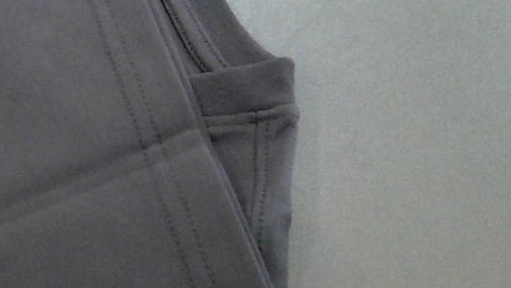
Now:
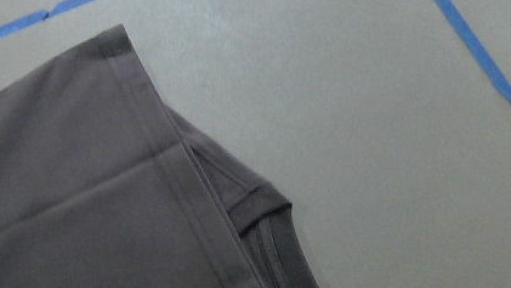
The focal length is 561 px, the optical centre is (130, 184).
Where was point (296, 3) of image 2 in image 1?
out of view
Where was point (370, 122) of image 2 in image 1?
[481, 28]
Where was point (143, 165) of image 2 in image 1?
[72, 36]
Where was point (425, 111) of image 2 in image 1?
out of view
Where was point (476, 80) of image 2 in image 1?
out of view
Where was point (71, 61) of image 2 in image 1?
out of view
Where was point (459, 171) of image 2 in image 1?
out of view
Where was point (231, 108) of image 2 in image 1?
out of view
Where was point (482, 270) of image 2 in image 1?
out of view
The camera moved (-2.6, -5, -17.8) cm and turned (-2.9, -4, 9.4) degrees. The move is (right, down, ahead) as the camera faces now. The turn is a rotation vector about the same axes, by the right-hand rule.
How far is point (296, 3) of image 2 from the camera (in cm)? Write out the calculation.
Same point in image 1: out of view, so can't triangulate
Estimated depth ≈ 41.8 cm
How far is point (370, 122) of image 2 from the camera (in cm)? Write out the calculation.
Same point in image 1: (481, 28)
Lens distortion: small
Corrected for the turn = (481, 28) rotated by (2.9, 4, -9.4) degrees = (510, -74)
Shift in y = -74 − 122 = -196 px
Pixels from centre = -74 − 184 = -258 px
Depth = (focal length × move down − pixels from centre × move ahead) / shift = (561 × (-5) − (-258) × (-17.8)) / (-196) = (-2805 − 4592.4) / (-196) = -7397.4 / (-196) = 37.7 cm
